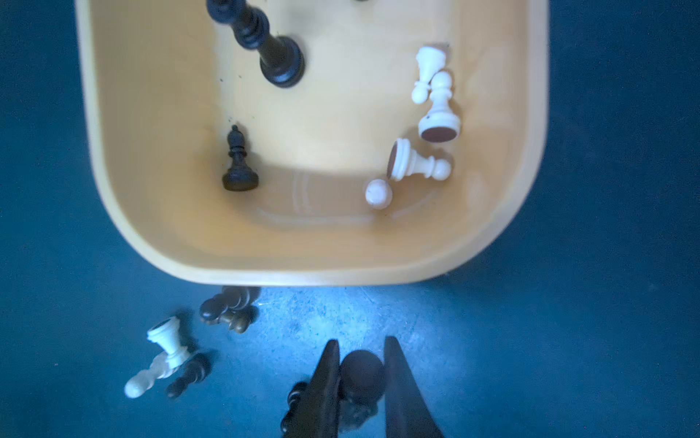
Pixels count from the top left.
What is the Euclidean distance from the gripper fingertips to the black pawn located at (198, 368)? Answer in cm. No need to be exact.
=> 14 cm
